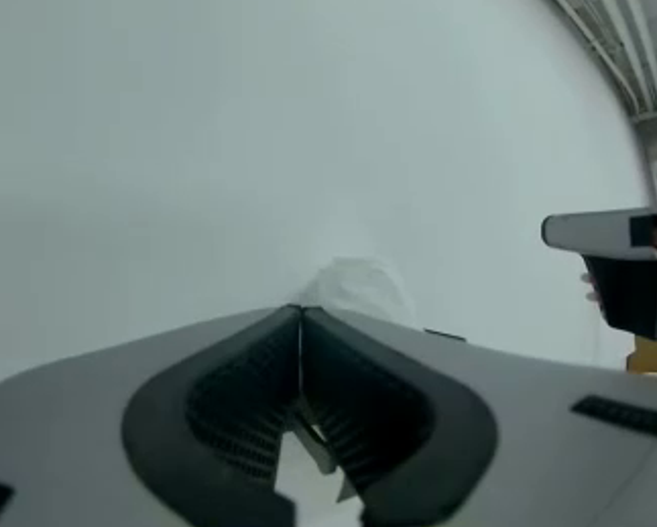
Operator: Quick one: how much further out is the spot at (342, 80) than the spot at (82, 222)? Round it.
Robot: 14cm
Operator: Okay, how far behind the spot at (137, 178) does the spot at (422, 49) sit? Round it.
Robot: 21cm
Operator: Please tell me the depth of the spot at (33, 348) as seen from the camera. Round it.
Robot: 19cm
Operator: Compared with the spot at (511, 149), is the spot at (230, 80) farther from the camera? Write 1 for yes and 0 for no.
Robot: 0
